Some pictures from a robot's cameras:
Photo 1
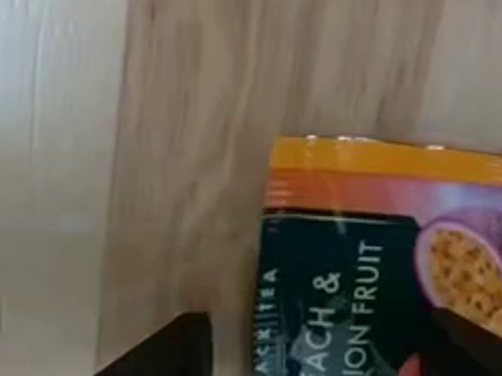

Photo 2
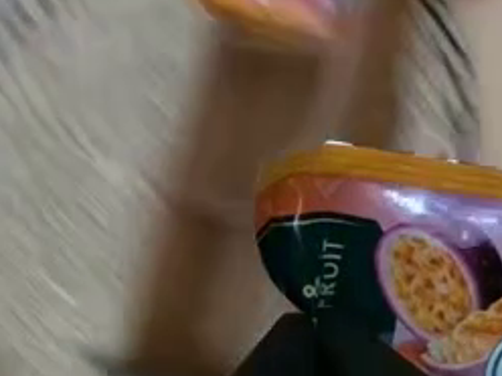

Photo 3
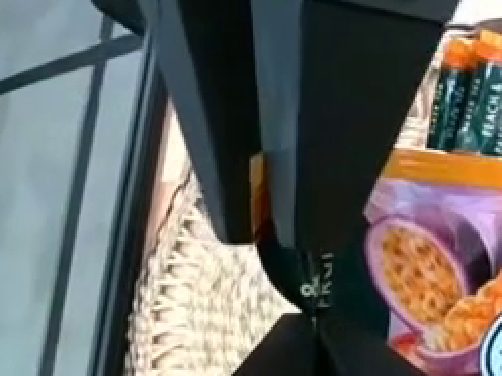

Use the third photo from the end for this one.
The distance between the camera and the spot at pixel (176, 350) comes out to 8.8 centimeters.
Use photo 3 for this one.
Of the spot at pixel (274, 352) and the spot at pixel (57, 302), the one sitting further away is the spot at pixel (57, 302).
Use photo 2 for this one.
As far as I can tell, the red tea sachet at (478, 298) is 10.6 centimeters from the camera.
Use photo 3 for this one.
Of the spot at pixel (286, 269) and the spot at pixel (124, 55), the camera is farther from the spot at pixel (124, 55).
